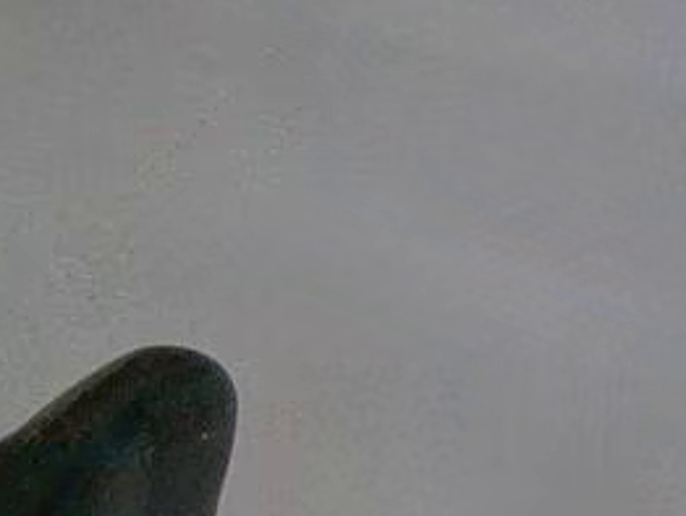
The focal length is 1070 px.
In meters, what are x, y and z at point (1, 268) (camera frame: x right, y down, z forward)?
(-0.076, 0.003, 0.250)

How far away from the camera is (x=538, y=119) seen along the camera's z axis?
0.32m

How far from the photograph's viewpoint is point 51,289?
0.800ft

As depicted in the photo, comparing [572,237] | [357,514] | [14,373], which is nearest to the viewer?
[357,514]

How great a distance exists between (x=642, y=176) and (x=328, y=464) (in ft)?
0.46

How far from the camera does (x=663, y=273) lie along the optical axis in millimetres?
247

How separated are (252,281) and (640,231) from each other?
97mm

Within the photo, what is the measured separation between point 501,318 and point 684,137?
11.2 cm

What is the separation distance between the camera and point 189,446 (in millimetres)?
94

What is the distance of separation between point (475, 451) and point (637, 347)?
5.0 cm

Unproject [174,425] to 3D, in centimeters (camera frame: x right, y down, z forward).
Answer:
(-1.4, 1.4, 9.0)

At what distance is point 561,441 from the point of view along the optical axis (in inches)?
7.78

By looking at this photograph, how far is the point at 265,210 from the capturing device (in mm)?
271

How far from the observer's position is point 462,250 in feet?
0.84

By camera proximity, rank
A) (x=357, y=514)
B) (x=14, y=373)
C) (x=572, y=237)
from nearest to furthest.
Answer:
(x=357, y=514)
(x=14, y=373)
(x=572, y=237)

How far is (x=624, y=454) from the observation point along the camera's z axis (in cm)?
19.4

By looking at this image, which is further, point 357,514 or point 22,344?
point 22,344

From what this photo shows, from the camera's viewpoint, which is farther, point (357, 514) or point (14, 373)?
point (14, 373)

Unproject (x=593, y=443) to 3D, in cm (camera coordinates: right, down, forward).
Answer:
(4.8, 3.6, 19.7)

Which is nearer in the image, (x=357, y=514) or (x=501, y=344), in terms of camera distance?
(x=357, y=514)

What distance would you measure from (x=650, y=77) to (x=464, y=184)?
3.90 inches

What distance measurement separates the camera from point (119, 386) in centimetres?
8.9

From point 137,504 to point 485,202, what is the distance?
0.20 m
